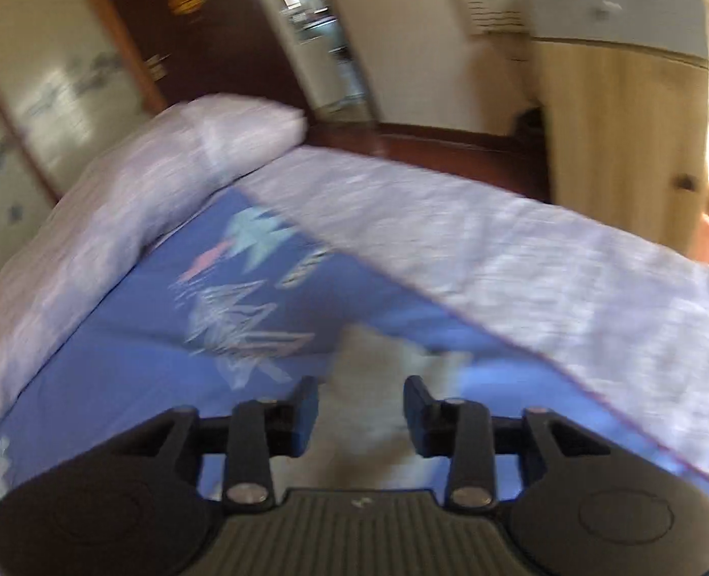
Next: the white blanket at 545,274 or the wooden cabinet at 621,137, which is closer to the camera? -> Pretty sure it's the white blanket.
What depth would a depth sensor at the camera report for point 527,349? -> Roughly 22.3 cm from the viewpoint.
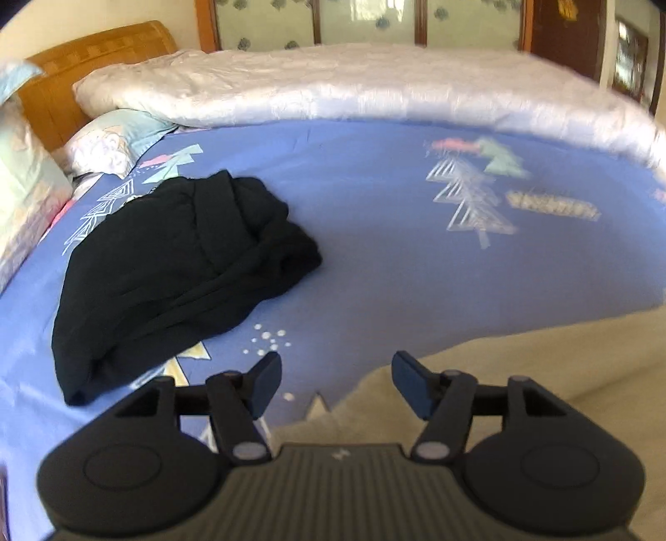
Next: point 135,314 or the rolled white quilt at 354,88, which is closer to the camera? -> Pretty sure it's point 135,314.
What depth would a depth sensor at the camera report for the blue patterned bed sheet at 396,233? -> Roughly 30.2 cm from the viewpoint.
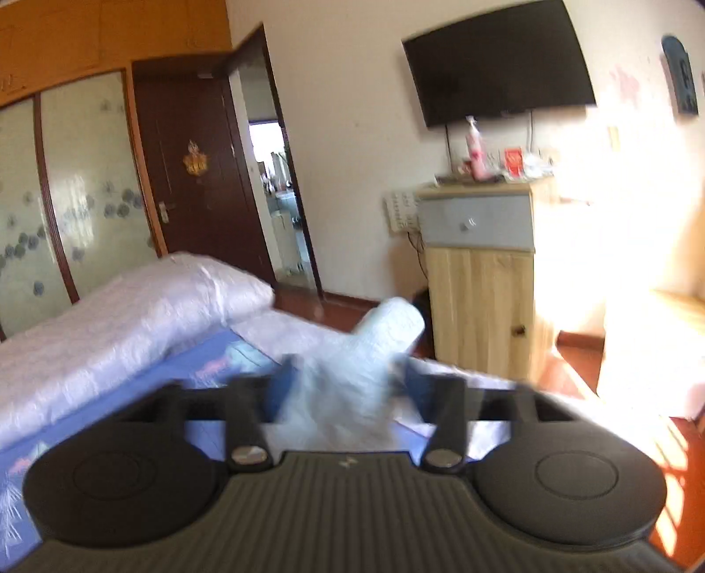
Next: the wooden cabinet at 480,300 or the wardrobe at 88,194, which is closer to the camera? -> Pretty sure it's the wooden cabinet.
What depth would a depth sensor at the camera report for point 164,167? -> Roughly 195.7 cm from the viewpoint.
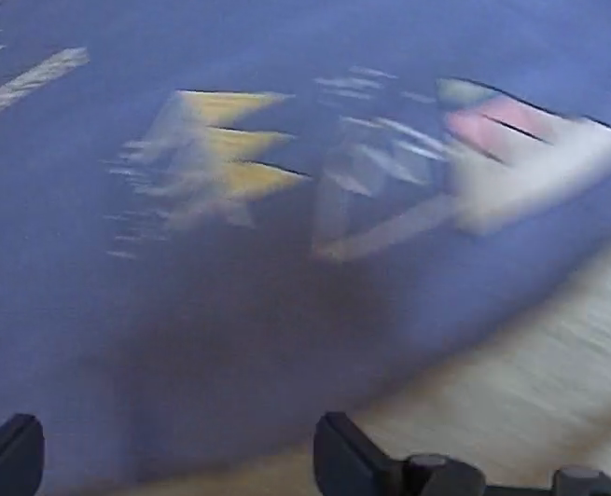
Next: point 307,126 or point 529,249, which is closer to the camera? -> Pretty sure it's point 529,249.
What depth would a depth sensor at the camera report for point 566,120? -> Roughly 31.4 cm from the viewpoint.
